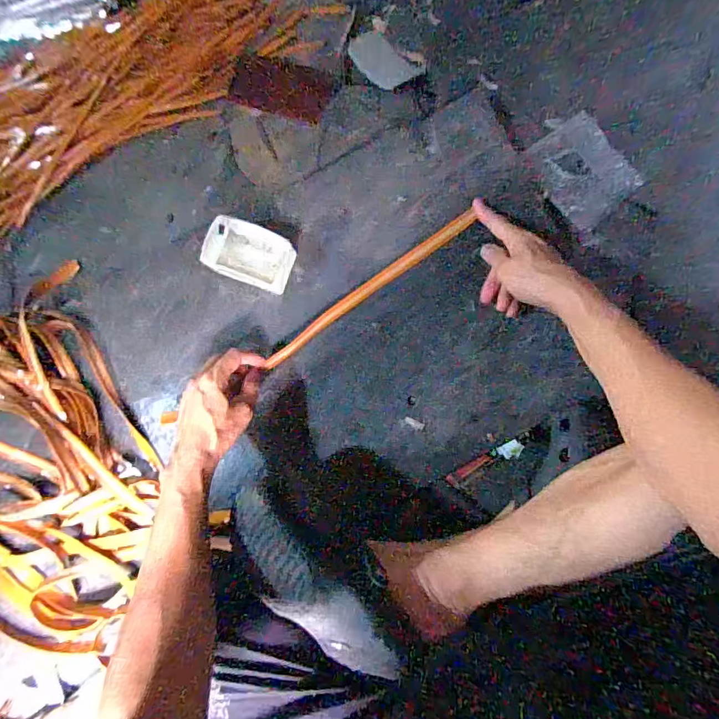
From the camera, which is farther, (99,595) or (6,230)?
(6,230)

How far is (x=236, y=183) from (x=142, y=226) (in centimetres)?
14.4

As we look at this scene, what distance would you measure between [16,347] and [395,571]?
21.73 inches

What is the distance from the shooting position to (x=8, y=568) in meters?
0.58

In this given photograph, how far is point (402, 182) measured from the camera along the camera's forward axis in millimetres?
556

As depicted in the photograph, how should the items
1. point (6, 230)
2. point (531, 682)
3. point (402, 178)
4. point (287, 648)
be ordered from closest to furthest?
point (531, 682), point (287, 648), point (402, 178), point (6, 230)

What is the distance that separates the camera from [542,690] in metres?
0.37

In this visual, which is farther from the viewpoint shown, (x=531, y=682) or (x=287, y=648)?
(x=287, y=648)

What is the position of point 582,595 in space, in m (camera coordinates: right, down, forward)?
(0.203, 0.214, 0.393)

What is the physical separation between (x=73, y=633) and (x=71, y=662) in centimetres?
4.7

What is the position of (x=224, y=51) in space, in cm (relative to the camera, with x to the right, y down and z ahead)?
(-19.7, -44.8, 62.7)

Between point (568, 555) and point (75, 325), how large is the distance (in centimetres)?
64.9

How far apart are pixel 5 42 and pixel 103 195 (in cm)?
28.3

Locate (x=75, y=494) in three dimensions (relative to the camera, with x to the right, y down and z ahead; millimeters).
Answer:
(-357, 169, 541)

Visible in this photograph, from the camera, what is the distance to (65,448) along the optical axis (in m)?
0.55

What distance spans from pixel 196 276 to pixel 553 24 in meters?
0.58

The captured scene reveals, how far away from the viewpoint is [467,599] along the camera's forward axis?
1.444 feet

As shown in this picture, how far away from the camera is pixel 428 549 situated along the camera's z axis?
1.546 ft

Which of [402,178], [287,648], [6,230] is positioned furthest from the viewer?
[6,230]

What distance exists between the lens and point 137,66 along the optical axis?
613 mm

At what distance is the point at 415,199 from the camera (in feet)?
1.80

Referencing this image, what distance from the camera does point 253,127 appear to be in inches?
24.28
